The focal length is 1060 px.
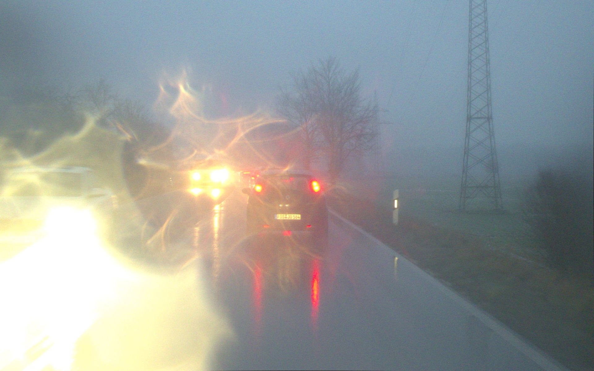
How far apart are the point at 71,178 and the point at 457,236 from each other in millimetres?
7630

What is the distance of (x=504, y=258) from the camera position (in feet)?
55.6

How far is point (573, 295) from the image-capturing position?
12.3 metres

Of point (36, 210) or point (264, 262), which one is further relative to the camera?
point (264, 262)

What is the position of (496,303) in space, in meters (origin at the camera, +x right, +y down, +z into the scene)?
(2.24, 1.35, 11.79)

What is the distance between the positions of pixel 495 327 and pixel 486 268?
16.3 ft

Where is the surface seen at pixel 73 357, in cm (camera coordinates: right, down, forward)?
(-180, 142, 862)

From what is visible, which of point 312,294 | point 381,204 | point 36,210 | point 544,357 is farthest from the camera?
point 381,204

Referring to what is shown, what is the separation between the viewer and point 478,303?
40.0ft

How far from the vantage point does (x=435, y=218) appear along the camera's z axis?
24654 millimetres

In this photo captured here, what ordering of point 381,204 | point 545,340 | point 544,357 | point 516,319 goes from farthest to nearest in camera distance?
point 381,204 > point 516,319 > point 545,340 > point 544,357

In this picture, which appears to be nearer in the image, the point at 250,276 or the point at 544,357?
the point at 544,357

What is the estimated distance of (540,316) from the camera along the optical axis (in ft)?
35.1

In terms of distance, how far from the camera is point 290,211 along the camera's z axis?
20.5 metres

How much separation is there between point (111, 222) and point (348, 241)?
5.38 m

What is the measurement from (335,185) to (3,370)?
511 inches

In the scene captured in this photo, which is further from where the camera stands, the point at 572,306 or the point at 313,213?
the point at 313,213

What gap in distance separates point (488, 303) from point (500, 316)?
2.38 feet

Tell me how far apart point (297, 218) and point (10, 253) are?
5987mm

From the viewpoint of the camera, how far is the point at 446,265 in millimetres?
15979

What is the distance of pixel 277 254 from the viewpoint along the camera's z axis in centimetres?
2046

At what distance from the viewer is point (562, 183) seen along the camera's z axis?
71.1ft

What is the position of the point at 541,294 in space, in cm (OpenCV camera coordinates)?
(277, 126, 1192)
